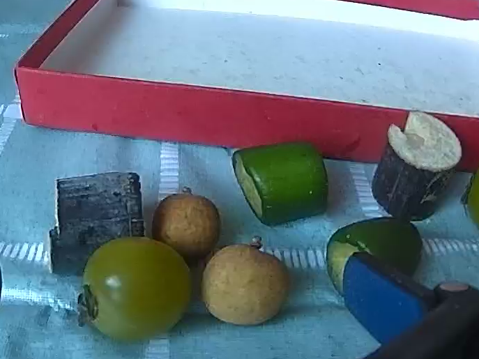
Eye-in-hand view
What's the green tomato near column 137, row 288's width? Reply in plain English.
The green tomato near column 137, row 288: about 0.034 metres.
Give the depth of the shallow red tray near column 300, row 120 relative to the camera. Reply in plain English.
The depth is 0.230 metres.
